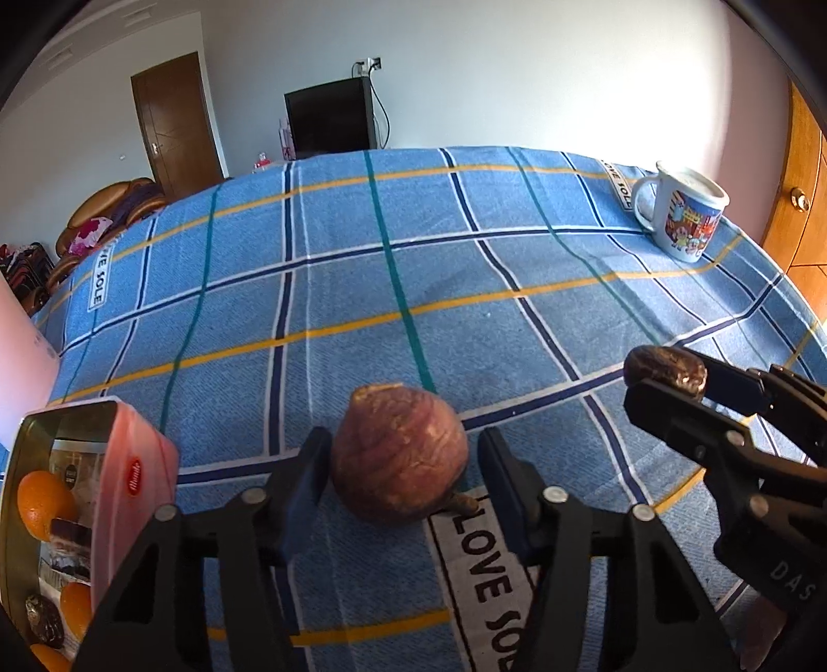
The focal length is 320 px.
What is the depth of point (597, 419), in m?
0.13
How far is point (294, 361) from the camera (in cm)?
16.6
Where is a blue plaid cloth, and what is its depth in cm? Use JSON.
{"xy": [465, 259], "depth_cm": 22.8}
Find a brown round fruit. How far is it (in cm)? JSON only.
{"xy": [399, 453], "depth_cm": 8.6}
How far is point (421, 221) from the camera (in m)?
0.25
